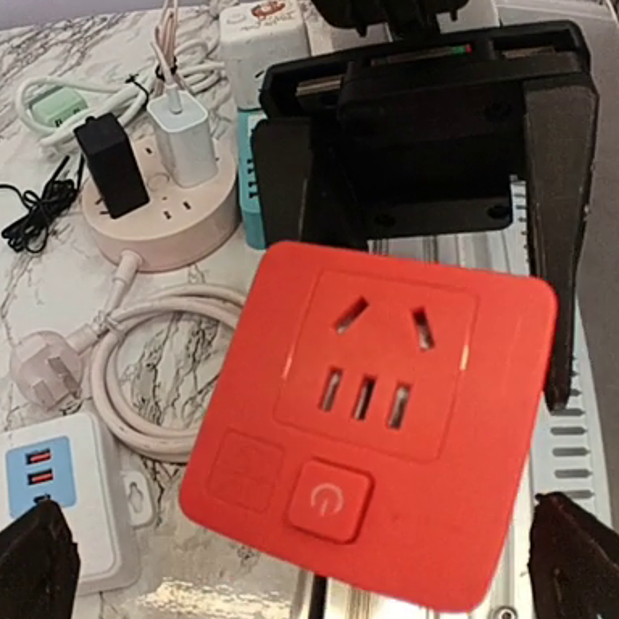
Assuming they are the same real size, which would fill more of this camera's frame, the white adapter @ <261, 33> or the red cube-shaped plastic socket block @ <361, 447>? the red cube-shaped plastic socket block
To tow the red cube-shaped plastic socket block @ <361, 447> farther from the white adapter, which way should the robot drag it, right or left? right
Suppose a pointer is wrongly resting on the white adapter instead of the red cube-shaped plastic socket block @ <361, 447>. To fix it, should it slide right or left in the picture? right
